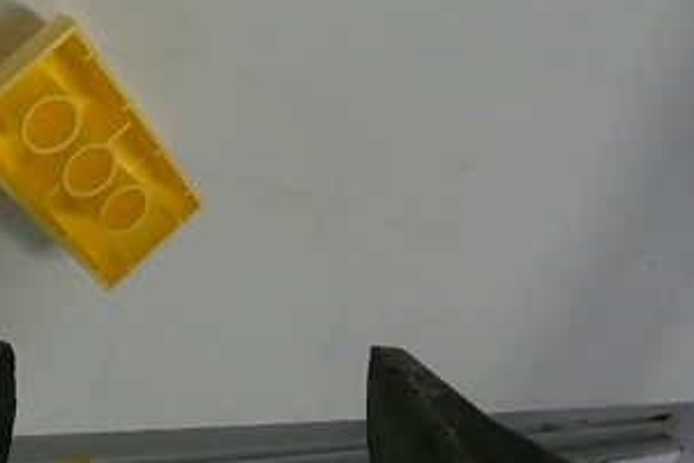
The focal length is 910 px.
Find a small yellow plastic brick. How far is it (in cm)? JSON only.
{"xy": [49, 125], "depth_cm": 18.0}
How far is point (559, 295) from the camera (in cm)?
44.3
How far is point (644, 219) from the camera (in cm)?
45.3
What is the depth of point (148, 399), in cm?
29.2
